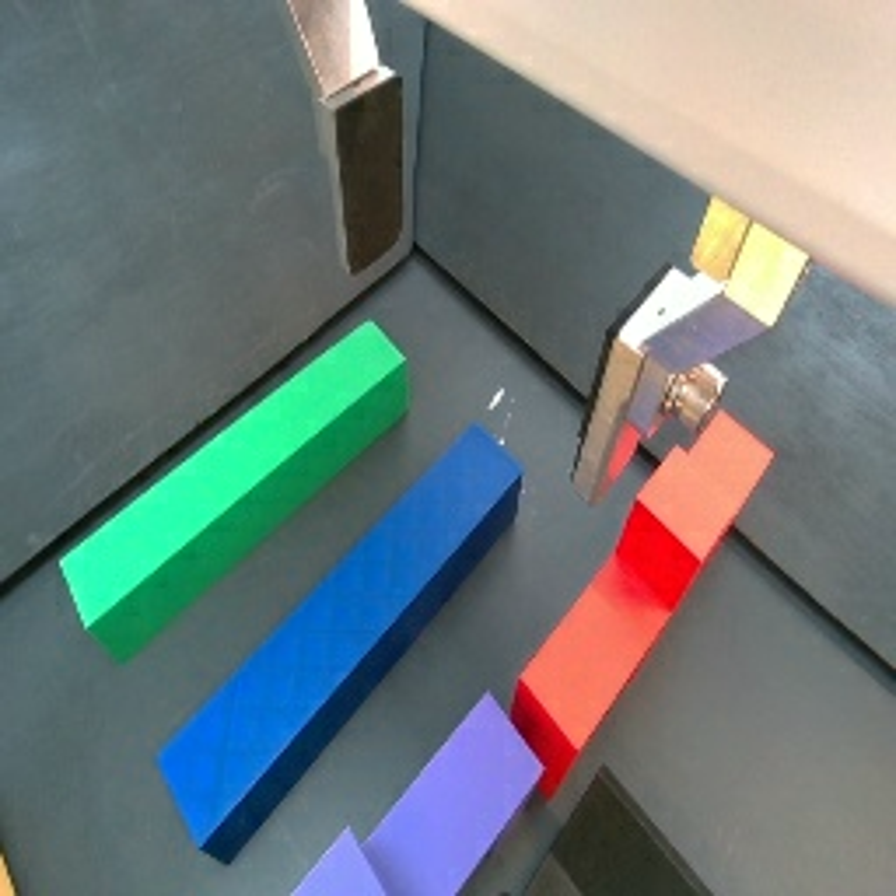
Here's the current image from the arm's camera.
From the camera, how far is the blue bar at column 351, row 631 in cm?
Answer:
25.6 centimeters
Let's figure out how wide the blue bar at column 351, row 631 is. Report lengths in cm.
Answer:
4.9 centimeters
